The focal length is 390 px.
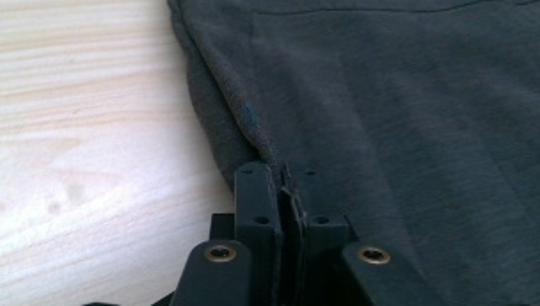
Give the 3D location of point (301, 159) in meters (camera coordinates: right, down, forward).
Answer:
(0.012, 0.003, 0.157)

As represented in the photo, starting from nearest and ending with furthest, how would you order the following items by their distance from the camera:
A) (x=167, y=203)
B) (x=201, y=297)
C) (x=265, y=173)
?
(x=201, y=297) → (x=265, y=173) → (x=167, y=203)

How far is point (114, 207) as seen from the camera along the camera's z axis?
5.35 inches

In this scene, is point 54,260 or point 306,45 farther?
point 306,45

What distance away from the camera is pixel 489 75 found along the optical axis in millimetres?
214

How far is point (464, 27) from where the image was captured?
0.231 m

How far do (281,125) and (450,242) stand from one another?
81mm

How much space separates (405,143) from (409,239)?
4.7 cm

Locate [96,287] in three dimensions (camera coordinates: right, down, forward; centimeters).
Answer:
(-5.6, 4.3, 11.8)

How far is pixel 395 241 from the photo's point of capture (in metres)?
0.144

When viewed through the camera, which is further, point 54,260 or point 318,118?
point 318,118

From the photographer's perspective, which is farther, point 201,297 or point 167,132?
point 167,132

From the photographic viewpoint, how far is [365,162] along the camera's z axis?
164mm

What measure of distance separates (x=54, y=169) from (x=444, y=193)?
156 millimetres

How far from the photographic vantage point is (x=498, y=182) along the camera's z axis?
174 mm

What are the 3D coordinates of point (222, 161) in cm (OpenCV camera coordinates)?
(-1.8, 0.3, 14.6)

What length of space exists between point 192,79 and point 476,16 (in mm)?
176

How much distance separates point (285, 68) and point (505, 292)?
128 mm

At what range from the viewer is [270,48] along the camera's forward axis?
19.3cm

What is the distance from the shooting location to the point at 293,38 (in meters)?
0.202

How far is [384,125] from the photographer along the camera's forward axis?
0.180 m

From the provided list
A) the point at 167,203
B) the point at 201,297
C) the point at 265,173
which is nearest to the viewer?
the point at 201,297

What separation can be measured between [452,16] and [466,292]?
0.164 m
